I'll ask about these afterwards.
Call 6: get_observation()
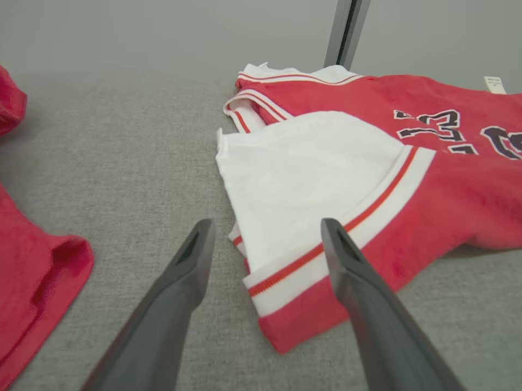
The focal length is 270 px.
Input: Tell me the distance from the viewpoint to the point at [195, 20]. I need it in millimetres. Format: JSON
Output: {"estimate_mm": 542}
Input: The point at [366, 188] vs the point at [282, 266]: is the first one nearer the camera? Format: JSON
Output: {"estimate": false}
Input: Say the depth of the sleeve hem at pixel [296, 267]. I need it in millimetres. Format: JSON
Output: {"estimate_mm": 114}
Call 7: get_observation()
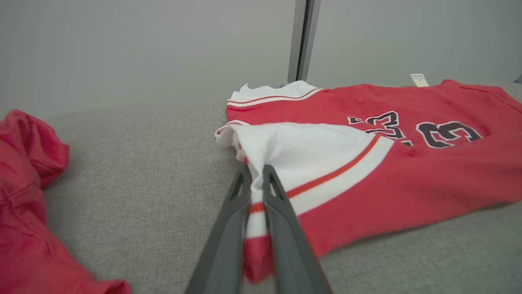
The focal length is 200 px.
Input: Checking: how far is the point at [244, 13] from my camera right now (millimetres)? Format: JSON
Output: {"estimate_mm": 495}
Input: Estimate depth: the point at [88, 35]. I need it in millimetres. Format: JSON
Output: {"estimate_mm": 463}
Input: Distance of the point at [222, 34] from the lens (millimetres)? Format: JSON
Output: {"estimate_mm": 518}
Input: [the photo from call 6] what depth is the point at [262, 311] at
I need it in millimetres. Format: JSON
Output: {"estimate_mm": 103}
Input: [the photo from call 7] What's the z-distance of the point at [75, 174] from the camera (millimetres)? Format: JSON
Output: {"estimate_mm": 184}
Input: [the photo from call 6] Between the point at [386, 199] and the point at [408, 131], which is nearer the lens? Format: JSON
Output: {"estimate": "point at [386, 199]"}
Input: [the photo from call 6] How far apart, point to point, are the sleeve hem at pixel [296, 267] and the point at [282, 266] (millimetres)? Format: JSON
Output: {"estimate_mm": 6}
